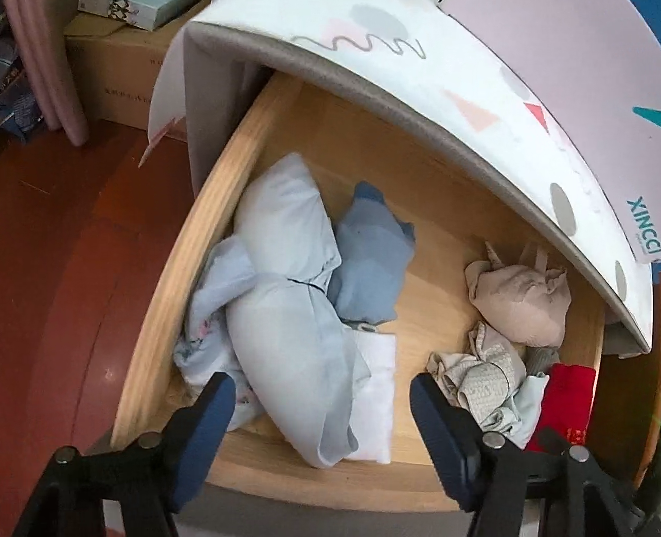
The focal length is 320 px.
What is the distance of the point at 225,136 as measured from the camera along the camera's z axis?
0.179m

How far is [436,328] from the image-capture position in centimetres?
26.1

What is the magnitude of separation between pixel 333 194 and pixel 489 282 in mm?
153

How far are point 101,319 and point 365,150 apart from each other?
0.491 meters

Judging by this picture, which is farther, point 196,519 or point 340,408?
point 340,408

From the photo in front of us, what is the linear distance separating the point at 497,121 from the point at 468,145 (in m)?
0.039

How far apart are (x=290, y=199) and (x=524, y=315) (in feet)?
0.700

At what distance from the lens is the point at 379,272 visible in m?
0.197

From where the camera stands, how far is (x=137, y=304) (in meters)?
0.460

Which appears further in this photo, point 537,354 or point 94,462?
point 537,354

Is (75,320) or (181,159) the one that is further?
(181,159)

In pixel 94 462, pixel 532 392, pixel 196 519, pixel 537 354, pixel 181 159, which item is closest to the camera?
pixel 94 462

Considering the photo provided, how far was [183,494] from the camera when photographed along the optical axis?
0.189ft

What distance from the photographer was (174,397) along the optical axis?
17.8 centimetres

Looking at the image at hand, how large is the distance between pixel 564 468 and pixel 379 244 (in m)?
0.166

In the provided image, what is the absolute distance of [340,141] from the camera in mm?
264

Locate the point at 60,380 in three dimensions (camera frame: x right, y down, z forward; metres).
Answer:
(-0.478, 0.190, 0.380)

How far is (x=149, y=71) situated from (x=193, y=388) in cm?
45.4

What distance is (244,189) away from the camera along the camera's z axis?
186mm

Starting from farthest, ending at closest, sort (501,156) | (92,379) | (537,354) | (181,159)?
(181,159), (92,379), (537,354), (501,156)

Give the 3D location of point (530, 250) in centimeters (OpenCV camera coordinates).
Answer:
(20.0, -2.1, 27.1)

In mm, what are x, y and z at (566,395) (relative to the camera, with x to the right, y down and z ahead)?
(216, 110, 209)

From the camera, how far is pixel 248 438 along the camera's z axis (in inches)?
7.12
